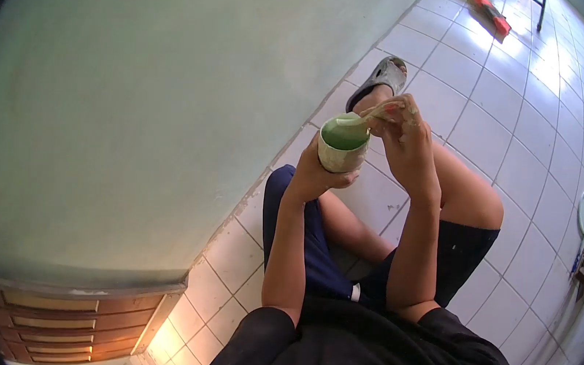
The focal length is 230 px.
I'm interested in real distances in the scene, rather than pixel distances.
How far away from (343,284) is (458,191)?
1.066ft

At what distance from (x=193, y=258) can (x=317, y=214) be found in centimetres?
58.2

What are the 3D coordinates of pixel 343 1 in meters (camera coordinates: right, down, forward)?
(0.150, -0.539, 0.496)

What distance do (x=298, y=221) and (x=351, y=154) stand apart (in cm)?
16.2

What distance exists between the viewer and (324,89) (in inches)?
28.03

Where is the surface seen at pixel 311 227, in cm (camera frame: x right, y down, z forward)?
(4.7, 10.7, 52.3)

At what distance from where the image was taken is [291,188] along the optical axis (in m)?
0.421

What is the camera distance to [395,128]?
279 millimetres

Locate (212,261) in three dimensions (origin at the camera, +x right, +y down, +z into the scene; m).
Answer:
(-0.301, 0.299, 0.779)

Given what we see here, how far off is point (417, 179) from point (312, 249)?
1.040 ft

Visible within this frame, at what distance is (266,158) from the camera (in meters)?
0.759

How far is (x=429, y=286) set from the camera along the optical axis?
0.309 meters

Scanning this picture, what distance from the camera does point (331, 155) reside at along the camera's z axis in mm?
359

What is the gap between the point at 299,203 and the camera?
41.8 cm

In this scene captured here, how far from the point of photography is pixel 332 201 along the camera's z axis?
0.543 meters

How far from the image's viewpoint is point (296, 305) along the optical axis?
403 mm
